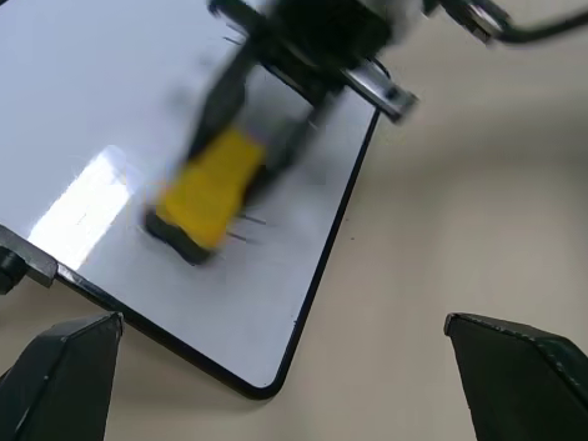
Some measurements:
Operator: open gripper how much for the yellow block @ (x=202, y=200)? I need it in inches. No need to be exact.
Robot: Somewhere near 1in.
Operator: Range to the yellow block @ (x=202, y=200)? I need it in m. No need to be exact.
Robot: It's about 0.21m away.
